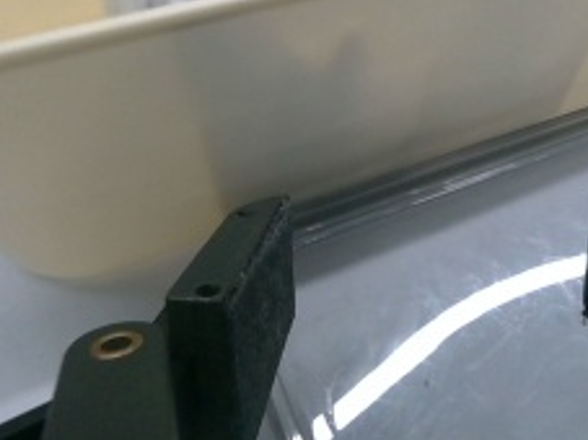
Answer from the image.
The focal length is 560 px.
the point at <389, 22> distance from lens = 0.12 m.
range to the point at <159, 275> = 0.16 m.
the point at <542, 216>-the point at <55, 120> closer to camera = The point at <55, 120>.
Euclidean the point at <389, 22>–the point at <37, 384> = 0.12 m.
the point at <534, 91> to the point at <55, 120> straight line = 0.13 m.
